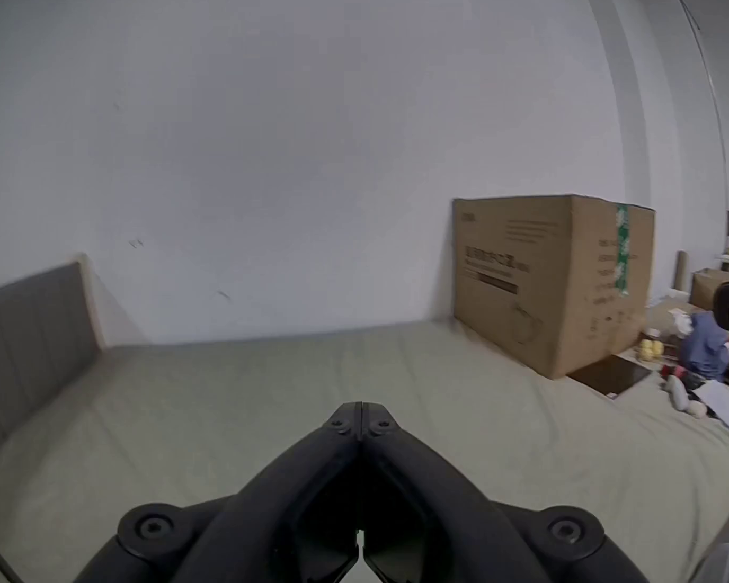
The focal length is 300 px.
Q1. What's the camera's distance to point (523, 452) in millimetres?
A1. 475 millimetres.

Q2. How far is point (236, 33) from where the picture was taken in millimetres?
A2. 781 millimetres.

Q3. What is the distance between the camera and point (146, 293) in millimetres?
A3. 945 millimetres.

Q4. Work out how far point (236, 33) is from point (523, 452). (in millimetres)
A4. 1537 millimetres.

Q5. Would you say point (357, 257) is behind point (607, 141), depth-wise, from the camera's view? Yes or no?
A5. No.

